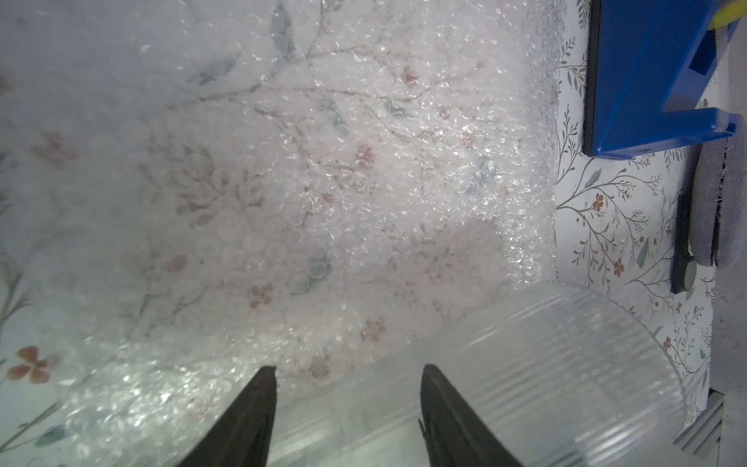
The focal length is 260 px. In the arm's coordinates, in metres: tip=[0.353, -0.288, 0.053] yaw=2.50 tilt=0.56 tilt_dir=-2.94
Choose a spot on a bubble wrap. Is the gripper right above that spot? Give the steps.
Bubble wrap: at (278, 183)
Spot straight below the gripper: (324, 328)
Offset right in the image ≈ -0.021 m
Offset up in the image ≈ 0.070 m
Image right, in the arm's axes = (cos(yaw), sin(yaw)) = (cos(2.50), sin(2.50)) = (-0.801, 0.598)
Image up, in the arm's axes = (-sin(yaw), cos(yaw)) = (-0.598, -0.801)
Move = offset right · image right + offset up · image up = -0.021 · (-0.801, 0.598) + 0.070 · (-0.598, -0.801) = (-0.025, -0.069) m
Goal = tip + move = (0.353, -0.288) + (-0.025, -0.069) = (0.328, -0.357) m
Distance to move = √((-0.025)² + (-0.069)²) = 0.073 m
Lined up (within 0.02 m)? 0.073 ≥ 0.02, so no
